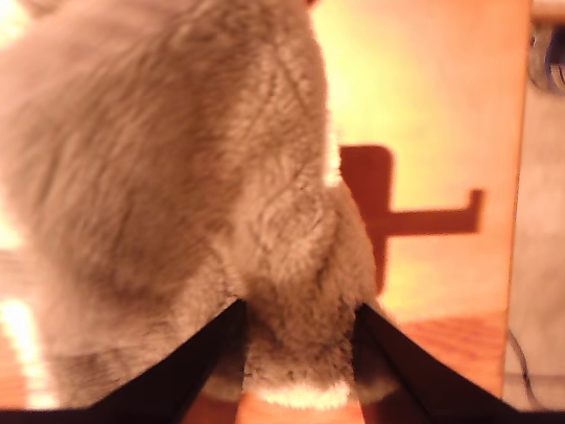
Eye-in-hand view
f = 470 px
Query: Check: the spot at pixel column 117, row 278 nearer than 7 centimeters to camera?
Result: no
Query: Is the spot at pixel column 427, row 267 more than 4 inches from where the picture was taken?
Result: yes
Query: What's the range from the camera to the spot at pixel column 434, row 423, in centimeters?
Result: 7.4 centimeters
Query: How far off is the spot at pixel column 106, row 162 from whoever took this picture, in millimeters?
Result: 148 millimeters
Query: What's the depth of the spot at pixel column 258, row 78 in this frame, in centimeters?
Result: 13.4 centimeters
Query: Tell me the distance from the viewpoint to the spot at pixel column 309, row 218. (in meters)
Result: 0.126 meters
